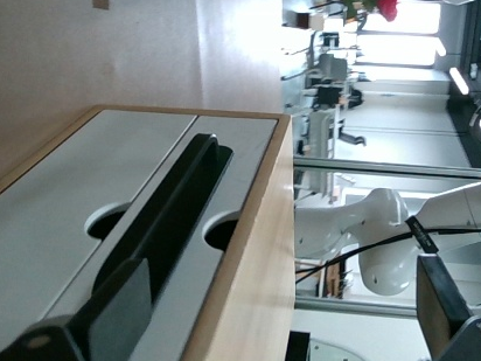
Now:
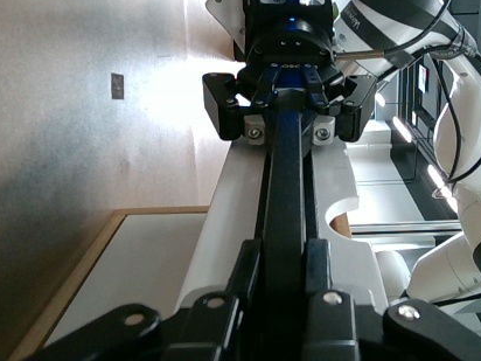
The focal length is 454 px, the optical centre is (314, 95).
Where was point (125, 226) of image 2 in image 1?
[97, 117]
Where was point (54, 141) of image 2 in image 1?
[23, 35]
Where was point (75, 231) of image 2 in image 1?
[47, 114]
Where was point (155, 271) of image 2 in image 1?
[108, 153]
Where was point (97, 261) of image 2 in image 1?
[65, 141]
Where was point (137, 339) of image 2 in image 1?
on the gripper
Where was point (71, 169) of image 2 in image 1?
[43, 62]
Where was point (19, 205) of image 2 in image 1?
out of view
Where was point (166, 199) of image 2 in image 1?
[160, 107]
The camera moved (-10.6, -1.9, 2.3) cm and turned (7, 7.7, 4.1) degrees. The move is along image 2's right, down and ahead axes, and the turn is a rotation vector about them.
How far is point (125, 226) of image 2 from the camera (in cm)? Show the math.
In image 1: (97, 117)
Lens distortion: small
Without the rotation = (97, 117) rotated by (-7, -7.7, -4.1) degrees = (16, 197)
Disparity in x = 16 - 125 = -109 px
Pixels from centre = 16 - 314 = -298 px
Depth = (focal length * move right - pixels from centre * move ahead) / disparity = (454 * (-10.6) - (-298) * 2.3) / (-109) = (-4812.4 - (-685.4)) / (-109) = -4127 / (-109) = 37.9 cm
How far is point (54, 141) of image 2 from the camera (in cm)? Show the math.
In image 1: (23, 35)
Lens distortion: small
Without the rotation = (23, 35) rotated by (-7, -7.7, -4.1) degrees = (-72, 113)
Disparity in x = -72 - 54 = -126 px
Pixels from centre = -72 - 314 = -386 px
Depth = (focal length * move right - pixels from centre * move ahead) / disparity = (454 * (-10.6) - (-386) * 2.3) / (-126) = (-4812.4 - (-887.8)) / (-126) = -3924.6 / (-126) = 31.1 cm
